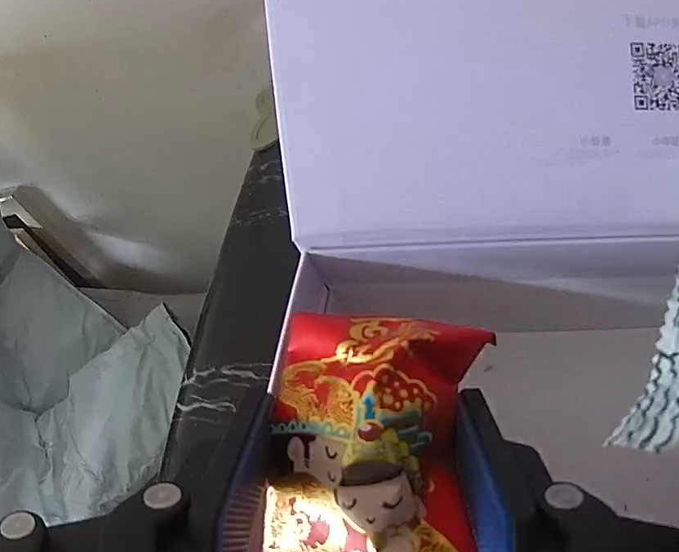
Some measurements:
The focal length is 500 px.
Find the depth of the point at column 164, row 135. Measure in metres. Answer in a sentence.
Answer: From the lens, the point at column 164, row 135 is about 0.46 m away.
Find the depth of the point at column 473, row 193. Measure in metres. Answer in a sentence.
Answer: From the lens, the point at column 473, row 193 is about 0.13 m away.
Find the depth of the point at column 393, row 372. Measure in metres. Answer in a sentence.
Answer: From the lens, the point at column 393, row 372 is about 0.10 m away.
Find the depth of the point at column 410, row 122. Measure in metres. Answer in a sentence.
Answer: From the lens, the point at column 410, row 122 is about 0.13 m away.
Find the depth of the point at column 34, row 184. Measure in metres. Answer in a sentence.
Answer: From the lens, the point at column 34, row 184 is about 0.56 m away.
Find the depth of the point at column 486, row 374. Measure in metres. Answer in a sentence.
Answer: From the lens, the point at column 486, row 374 is about 0.17 m away.
Quick one: depth of the point at column 620, row 323 (metres)? Answer in a sentence.
Answer: As far as I can tell, the point at column 620, row 323 is 0.16 m from the camera.
Give me the direct distance from the point at column 34, row 184 to the point at column 393, row 372. Measure in metres. Answer in a sentence.
Answer: The estimated distance from the point at column 393, row 372 to the point at column 34, row 184 is 0.62 m.
